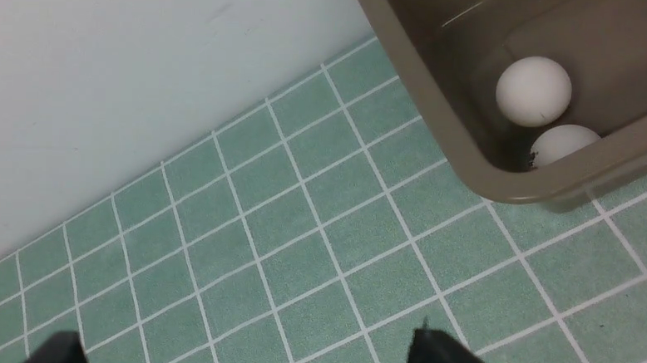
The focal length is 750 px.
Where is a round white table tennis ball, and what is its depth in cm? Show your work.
Position in the image: (534, 89)
Endpoints: (533, 56), (533, 126)
Size in pixels = 126 - 56 = 70 px
Actual size ≈ 4.0 cm
Distance from the camera = focal length * actual size / size in pixels = 750 * 4.0 / 70 = 42.9 cm
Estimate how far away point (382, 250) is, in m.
0.46
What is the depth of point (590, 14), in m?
0.47
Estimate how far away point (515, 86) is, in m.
0.43
